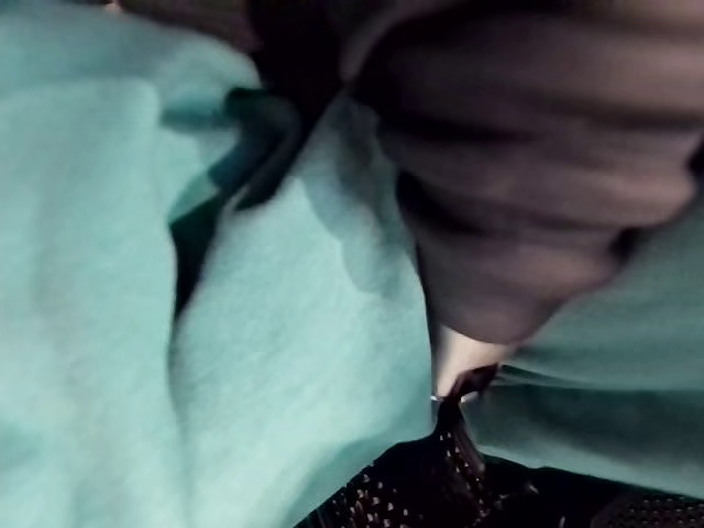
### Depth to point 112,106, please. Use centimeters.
That's 5.2 cm.

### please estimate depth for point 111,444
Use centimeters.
Estimated at 5.0 cm.

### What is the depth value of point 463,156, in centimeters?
Looks like 5.6 cm.

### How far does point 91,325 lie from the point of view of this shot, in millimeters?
Close to 50 mm.

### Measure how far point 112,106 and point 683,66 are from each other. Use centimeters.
Just about 10.0 cm.

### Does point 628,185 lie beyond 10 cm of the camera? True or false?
False.

